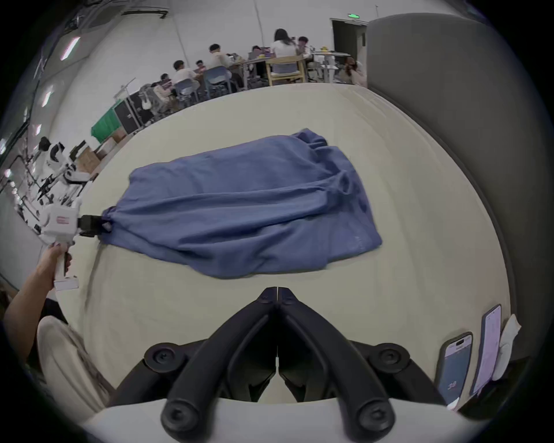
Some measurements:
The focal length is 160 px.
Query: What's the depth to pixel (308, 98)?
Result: About 57.0 cm from the camera.
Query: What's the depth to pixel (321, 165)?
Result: About 27.7 cm from the camera.
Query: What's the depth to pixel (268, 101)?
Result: About 59.9 cm from the camera.
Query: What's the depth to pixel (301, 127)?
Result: About 40.0 cm from the camera.
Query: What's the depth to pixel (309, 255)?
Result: About 20.3 cm from the camera.
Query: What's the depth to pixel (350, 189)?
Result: About 23.4 cm from the camera.
